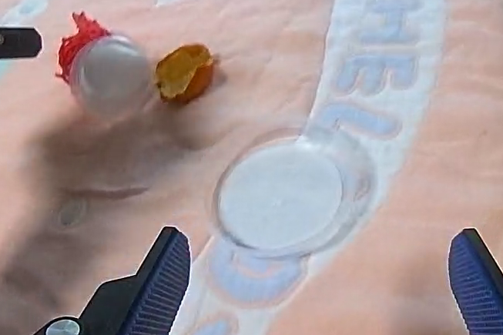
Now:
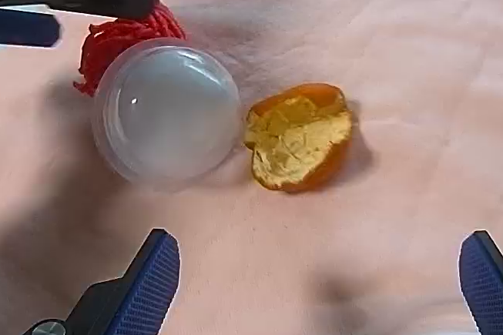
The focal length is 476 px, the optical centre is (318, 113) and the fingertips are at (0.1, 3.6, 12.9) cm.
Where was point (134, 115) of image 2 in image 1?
[93, 77]
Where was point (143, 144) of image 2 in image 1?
[100, 89]
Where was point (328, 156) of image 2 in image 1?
[197, 72]
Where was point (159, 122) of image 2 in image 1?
[107, 79]
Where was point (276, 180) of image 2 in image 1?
[172, 95]
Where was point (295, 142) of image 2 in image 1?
[180, 74]
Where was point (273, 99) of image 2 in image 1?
[168, 56]
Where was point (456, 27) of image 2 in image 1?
[277, 4]
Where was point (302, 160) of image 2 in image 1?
[184, 79]
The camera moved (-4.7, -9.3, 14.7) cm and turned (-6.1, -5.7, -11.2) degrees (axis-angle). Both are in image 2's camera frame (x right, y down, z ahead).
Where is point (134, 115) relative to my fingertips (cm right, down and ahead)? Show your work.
Same point in image 1: (93, 77)
Lens distortion: too large to triangulate
Depth by eye ≈ 18.3 cm
Right of the camera ≈ -7.5 cm
Down from the camera ≈ 0.1 cm
Offset = (right, down, depth) - fingertips = (-7.5, 0.1, 18.3) - (0.1, 3.6, 12.9) = (-7.6, -3.5, 5.4) cm
Between the fingers? no
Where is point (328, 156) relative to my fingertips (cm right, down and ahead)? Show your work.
Same point in image 1: (197, 72)
Lens distortion: small
With the camera's turn undone = (197, 72) rotated by (6.1, 5.7, 11.2) degrees = (260, 4)
Parallax in y = 4 - 156 = -152 px
Pixels from centre = 4 - 113 = -109 px
Depth = (focal length * move down - pixels from centre * move ahead) / parallax = (476 * (-9.3) - (-109) * 14.7) / (-152) = (-4426.8 - (-1602.3)) / (-152) = -2824.5 / (-152) = 18.6 cm
Right of the camera = (x - centre x) * depth / focal length = (328 - 318) * 18.6 / 476 = 0.4 cm
Down from the camera = (y - centre y) * depth / focal length = (156 - 113) * 18.6 / 476 = 1.7 cm
Offset = (right, down, depth) - fingertips = (0.4, 1.7, 18.6) - (0.1, 3.6, 12.9) = (0.3, -1.9, 5.7) cm
Between the fingers? no
